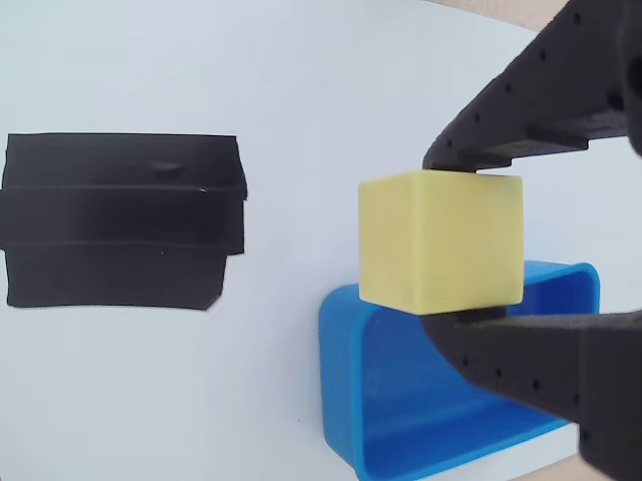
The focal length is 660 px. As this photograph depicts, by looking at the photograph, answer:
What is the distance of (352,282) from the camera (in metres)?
0.374

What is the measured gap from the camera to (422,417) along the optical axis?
0.409 metres

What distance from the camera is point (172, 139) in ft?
1.041

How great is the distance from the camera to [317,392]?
0.375 meters

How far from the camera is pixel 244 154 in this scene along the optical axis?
1.095 ft

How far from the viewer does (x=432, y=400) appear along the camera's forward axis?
0.414 metres

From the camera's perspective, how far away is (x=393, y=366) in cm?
39.7

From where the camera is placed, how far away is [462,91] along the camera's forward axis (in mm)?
392
